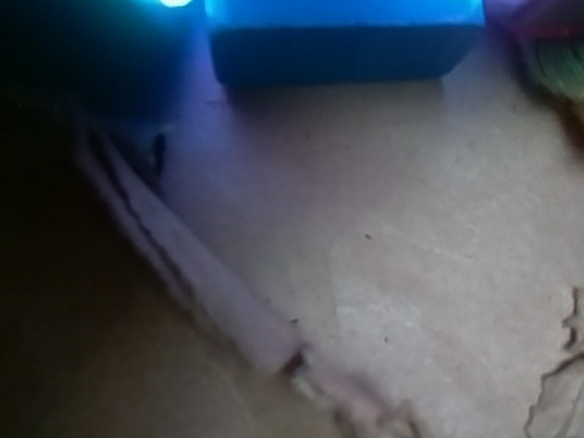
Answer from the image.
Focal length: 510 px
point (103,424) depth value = 79mm
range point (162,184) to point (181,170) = 4mm
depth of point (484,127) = 84mm
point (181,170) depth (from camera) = 85mm
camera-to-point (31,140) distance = 85mm
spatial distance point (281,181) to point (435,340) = 35mm
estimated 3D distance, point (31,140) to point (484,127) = 75mm
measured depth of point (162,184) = 85mm
